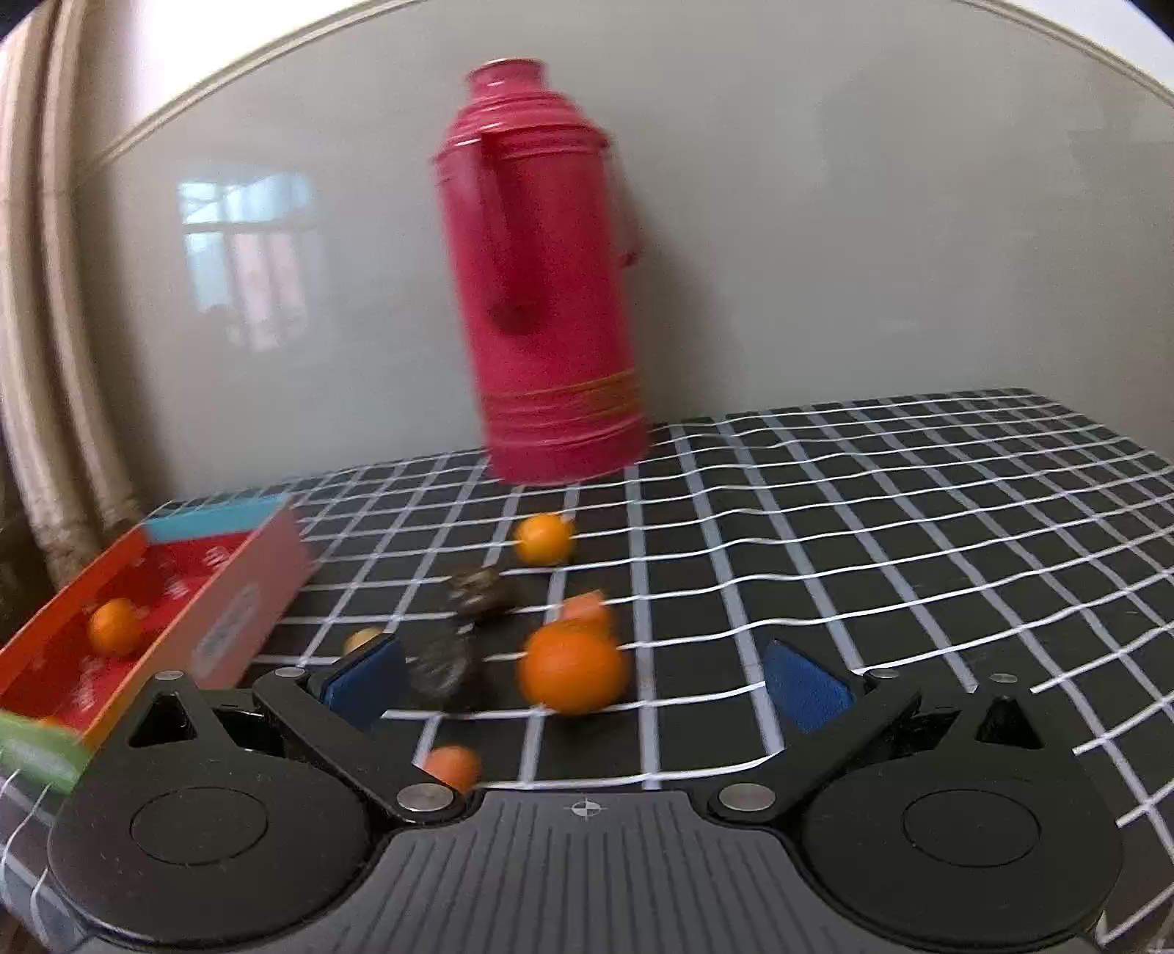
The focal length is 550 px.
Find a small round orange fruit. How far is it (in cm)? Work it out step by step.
Location: (572, 671)
Opposite edges: (524, 650), (625, 686)
Span in pixels = sqrt((625 - 524)^2 + (686 - 650)^2) = 107 px
True span: about 4.3 cm
Distance from the camera = focal length * true span / span in pixels = 550 * 4.3 / 107 = 22.1 cm
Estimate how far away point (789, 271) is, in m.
0.499
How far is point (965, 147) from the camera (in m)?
0.415
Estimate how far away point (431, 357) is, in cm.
55.2
